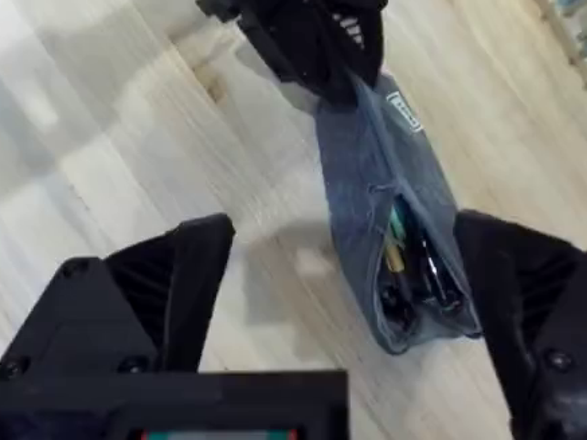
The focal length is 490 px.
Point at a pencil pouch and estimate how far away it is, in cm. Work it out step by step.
Position in the image: (371, 205)
Edge pixels: (362, 82), (421, 342)
Apparent size = √((421 − 362)² + (342 − 82)²) = 267 px
Physical size ≈ 20.8 cm
Distance from the camera = focal length × physical size ÷ apparent size = 490 × 20.8 ÷ 267 = 38.2 cm
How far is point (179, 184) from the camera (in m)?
0.420
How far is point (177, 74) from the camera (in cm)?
42.7
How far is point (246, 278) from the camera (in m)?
0.419
